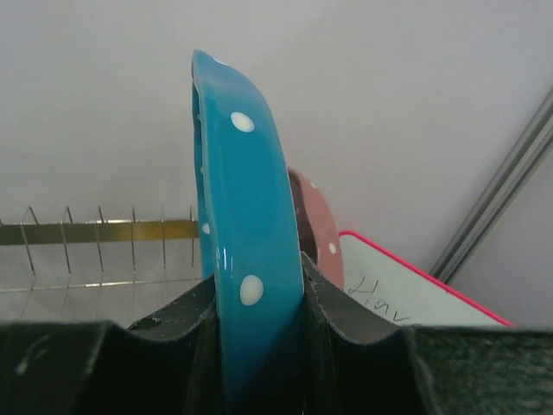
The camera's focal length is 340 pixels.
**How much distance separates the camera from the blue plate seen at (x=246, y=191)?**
10.1cm

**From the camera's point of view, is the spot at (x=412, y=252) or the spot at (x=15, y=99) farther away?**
the spot at (x=412, y=252)

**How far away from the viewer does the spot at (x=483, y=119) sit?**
44.5cm

